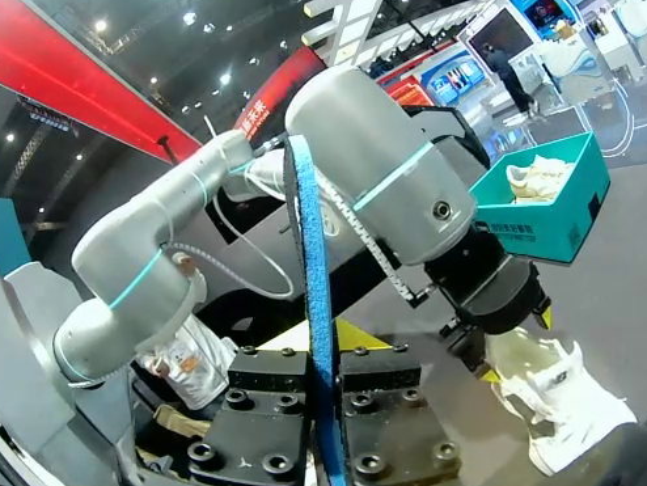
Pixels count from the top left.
point [400, 50] or point [244, 225] in front = point [244, 225]
farther-by point [267, 97] vs point [151, 51] (cm) = 213
point [503, 100] or point [221, 13] farther away = point [503, 100]
distance camera to point [520, 177] (cm) = 63
